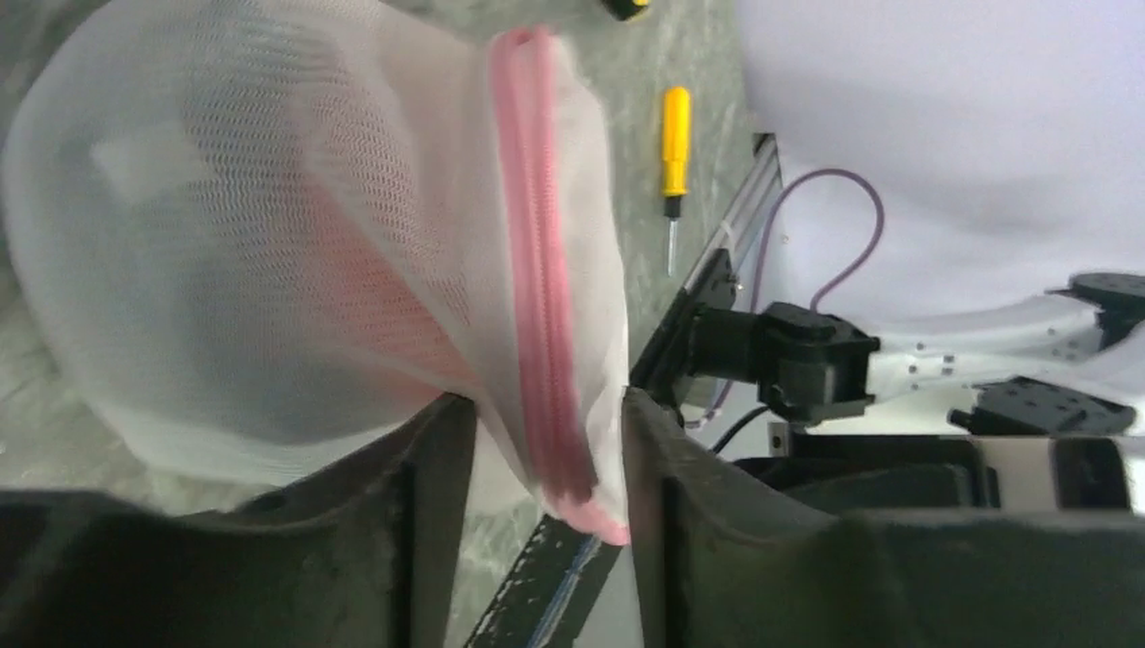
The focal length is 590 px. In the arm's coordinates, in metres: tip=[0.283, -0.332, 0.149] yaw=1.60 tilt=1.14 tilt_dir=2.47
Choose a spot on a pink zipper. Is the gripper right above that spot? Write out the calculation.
Pink zipper: pixel (523, 47)
Where the gripper would land: (273, 344)
Error right in the picture ≈ -0.023 m, after correcting for the viewing angle (in raw pixels, the point is right of the landing spot)
Error up in the picture ≈ 0.076 m
Picture right, in the arm's axes = (cos(yaw), sin(yaw)) = (cos(1.60), sin(1.60)) = (-0.029, 1.000)
Picture up, in the arm's axes = (-sin(yaw), cos(yaw)) = (-1.000, -0.029)
Move = error right × picture right + error up × picture up = -0.023 × (-0.029, 1.000) + 0.076 × (-1.000, -0.029) = (-0.075, -0.025) m
New position = tip + move = (0.283, -0.332) + (-0.075, -0.025) = (0.208, -0.357) m
Distance to move = √((-0.075)² + (-0.025)²) = 0.079 m
Lined up (within 0.02 m)? 0.079 ≥ 0.02, so no
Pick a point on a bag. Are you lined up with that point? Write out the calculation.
Bag: pixel (316, 249)
Where the gripper would land: (273, 344)
Error right in the picture ≈ -0.037 m, after correcting for the viewing angle (in raw pixels, the point is right of the landing spot)
Error up in the picture ≈ 0.036 m
Picture right, in the arm's axes = (cos(yaw), sin(yaw)) = (cos(1.60), sin(1.60)) = (-0.029, 1.000)
Picture up, in the arm's axes = (-sin(yaw), cos(yaw)) = (-1.000, -0.029)
Move = error right × picture right + error up × picture up = -0.037 × (-0.029, 1.000) + 0.036 × (-1.000, -0.029) = (-0.035, -0.038) m
New position = tip + move = (0.283, -0.332) + (-0.035, -0.038) = (0.248, -0.370) m
Distance to move = √((-0.035)² + (-0.038)²) = 0.052 m
Lined up (within 0.02 m)? 0.052 ≥ 0.02, so no
